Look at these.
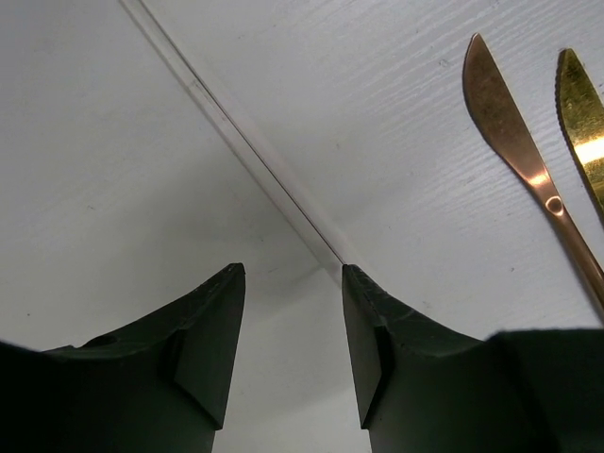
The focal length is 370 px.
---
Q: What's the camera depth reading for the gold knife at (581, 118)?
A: About 5.5 in
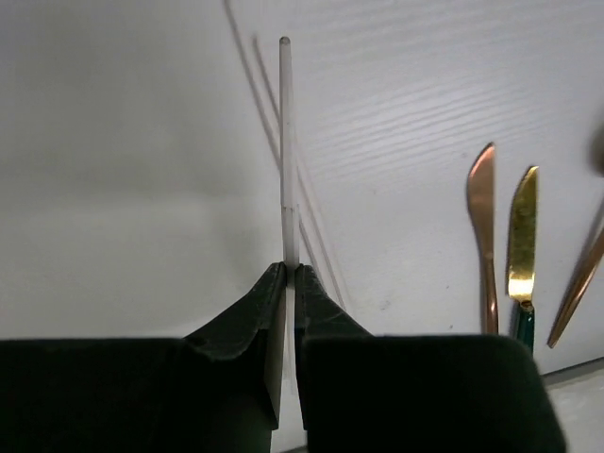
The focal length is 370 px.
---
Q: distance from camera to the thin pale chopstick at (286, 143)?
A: About 6.4 in
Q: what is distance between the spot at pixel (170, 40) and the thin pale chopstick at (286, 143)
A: About 2.3 in
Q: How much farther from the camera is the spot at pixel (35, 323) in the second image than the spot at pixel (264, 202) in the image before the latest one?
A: 1.7 in
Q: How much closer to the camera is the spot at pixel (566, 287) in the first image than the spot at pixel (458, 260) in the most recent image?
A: 2.4 in
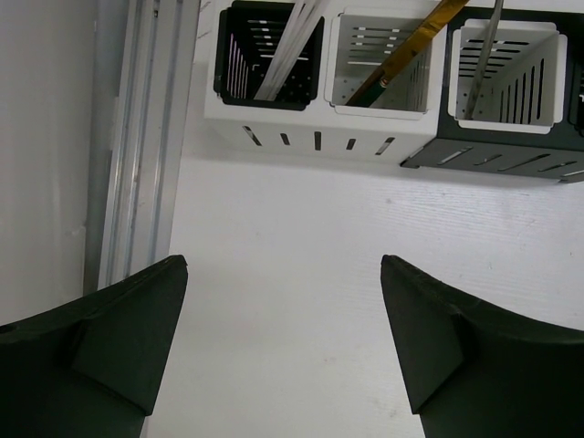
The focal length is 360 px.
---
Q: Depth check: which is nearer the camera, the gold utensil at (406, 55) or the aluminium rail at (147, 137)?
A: The gold utensil
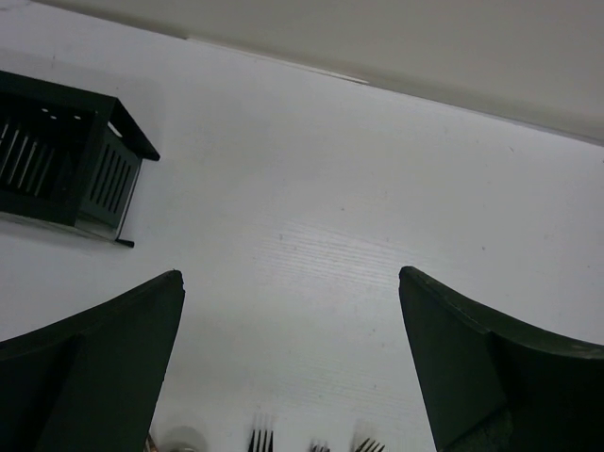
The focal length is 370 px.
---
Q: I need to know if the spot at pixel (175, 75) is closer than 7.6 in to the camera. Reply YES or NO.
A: NO
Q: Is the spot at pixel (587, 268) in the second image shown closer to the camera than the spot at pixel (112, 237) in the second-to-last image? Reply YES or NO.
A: YES
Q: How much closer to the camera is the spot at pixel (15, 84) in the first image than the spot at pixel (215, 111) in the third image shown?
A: 6.0 in
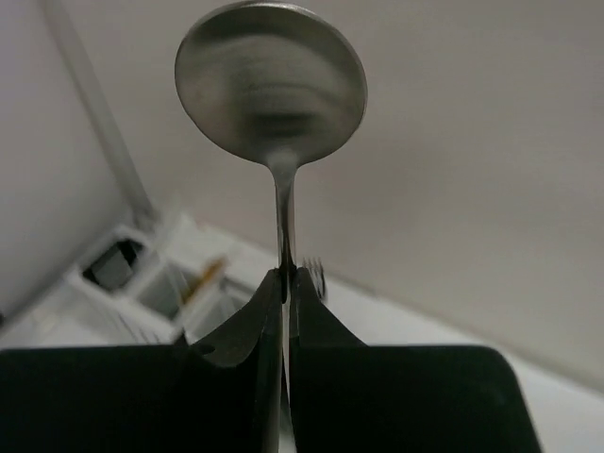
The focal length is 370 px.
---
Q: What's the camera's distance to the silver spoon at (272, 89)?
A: About 4.6 in
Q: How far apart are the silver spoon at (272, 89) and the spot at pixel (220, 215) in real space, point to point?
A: About 23.5 in
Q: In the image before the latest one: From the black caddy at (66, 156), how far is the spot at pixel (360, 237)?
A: About 12.7 in
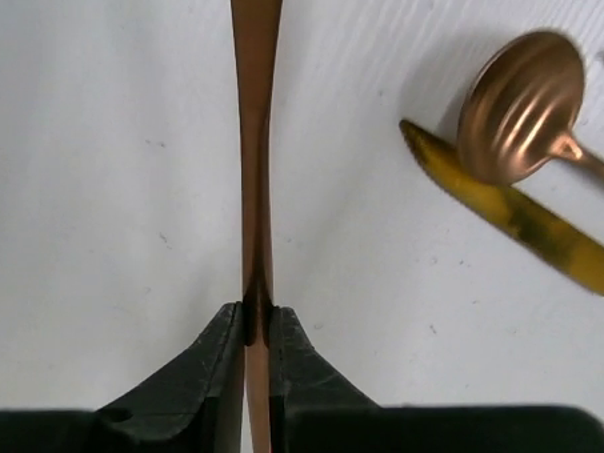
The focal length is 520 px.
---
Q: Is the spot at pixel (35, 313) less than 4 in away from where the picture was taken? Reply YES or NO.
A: NO
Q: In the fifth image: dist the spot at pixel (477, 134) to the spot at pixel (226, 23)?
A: About 12.5 in
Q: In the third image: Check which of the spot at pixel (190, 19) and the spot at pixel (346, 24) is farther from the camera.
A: The spot at pixel (190, 19)
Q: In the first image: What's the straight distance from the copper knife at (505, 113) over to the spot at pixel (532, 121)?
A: About 0.5 in
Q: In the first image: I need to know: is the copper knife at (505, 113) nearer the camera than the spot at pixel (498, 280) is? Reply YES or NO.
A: YES
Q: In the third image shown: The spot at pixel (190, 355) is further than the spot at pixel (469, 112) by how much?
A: About 3.4 in
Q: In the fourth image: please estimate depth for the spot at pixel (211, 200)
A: About 16.3 in
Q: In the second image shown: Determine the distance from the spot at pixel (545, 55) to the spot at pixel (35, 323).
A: About 11.2 in
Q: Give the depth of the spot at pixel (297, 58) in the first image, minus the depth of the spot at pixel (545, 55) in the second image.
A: -1.1 in
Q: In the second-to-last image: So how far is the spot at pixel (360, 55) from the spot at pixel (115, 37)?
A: About 14.4 in
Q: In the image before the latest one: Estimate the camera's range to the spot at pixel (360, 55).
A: About 14.2 in
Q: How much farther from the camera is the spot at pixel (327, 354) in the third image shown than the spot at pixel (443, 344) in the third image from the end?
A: 12.0 in
